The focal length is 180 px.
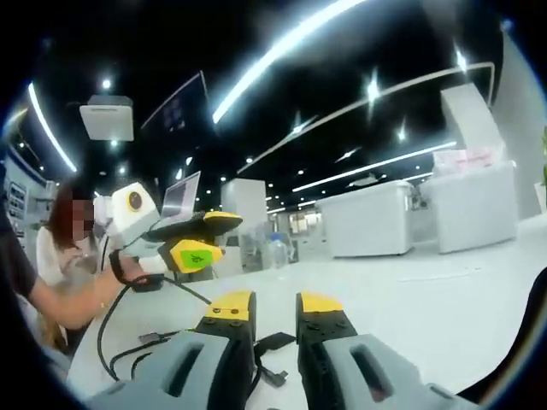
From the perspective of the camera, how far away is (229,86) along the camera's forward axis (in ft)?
6.957

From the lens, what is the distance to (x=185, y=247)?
0.150 m

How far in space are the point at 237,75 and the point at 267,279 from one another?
252.6 cm

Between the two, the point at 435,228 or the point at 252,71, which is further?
the point at 252,71

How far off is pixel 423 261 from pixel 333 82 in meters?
2.756

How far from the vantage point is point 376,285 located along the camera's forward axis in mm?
340

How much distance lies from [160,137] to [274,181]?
4605mm

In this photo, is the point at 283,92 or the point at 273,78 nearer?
the point at 273,78

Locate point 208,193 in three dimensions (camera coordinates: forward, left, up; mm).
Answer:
(5164, 2213, 367)

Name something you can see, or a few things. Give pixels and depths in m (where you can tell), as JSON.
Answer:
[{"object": "person", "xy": [67, 231]}, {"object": "ceiling projector", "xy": [108, 114]}, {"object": "open laptop", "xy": [181, 197], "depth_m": 0.740}]

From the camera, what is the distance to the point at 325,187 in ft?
17.426

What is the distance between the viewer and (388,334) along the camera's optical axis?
0.152 meters

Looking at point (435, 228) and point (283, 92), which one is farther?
point (283, 92)

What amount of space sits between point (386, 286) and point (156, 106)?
3.290 meters

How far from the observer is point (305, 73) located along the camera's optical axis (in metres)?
2.096

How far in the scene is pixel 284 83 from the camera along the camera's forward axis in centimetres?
228.3

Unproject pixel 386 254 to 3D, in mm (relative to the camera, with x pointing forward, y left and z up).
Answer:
(597, -407, -188)

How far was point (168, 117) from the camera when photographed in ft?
2.289
